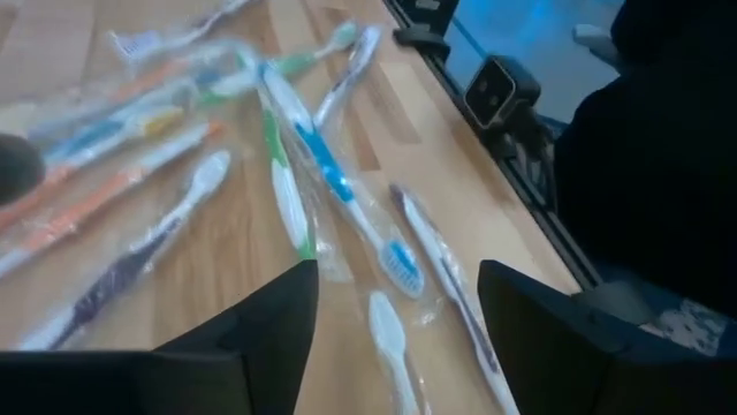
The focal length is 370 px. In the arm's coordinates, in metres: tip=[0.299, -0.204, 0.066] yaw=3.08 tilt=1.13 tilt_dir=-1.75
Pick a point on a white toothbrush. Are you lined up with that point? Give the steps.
White toothbrush: pixel (386, 336)
Spot straight below the gripper: (353, 369)
Offset right in the image ≈ 0.012 m
Offset up in the image ≈ 0.012 m
Image right, in the arm's axes = (cos(yaw), sin(yaw)) = (cos(3.08), sin(3.08)) = (-0.998, 0.062)
Image up, in the arm's axes = (-sin(yaw), cos(yaw)) = (-0.062, -0.998)
Move = offset right × image right + offset up × image up = 0.012 × (-0.998, 0.062) + 0.012 × (-0.062, -0.998) = (-0.013, -0.011) m
New position = tip + move = (0.299, -0.204) + (-0.013, -0.011) = (0.286, -0.215) m
Length of the move = √((-0.013)² + (-0.011)²) = 0.017 m
Lined up (within 0.02 m)? 0.017 < 0.02, so yes
